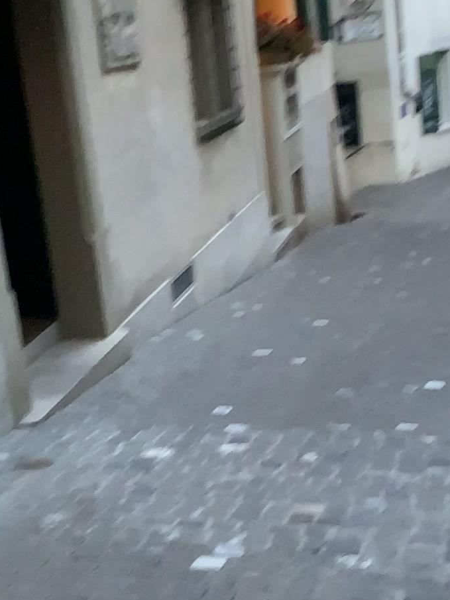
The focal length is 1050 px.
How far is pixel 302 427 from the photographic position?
480 centimetres

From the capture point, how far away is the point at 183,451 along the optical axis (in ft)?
14.7

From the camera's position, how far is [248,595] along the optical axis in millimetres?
3016

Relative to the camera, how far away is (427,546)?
332cm

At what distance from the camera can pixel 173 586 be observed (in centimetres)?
309
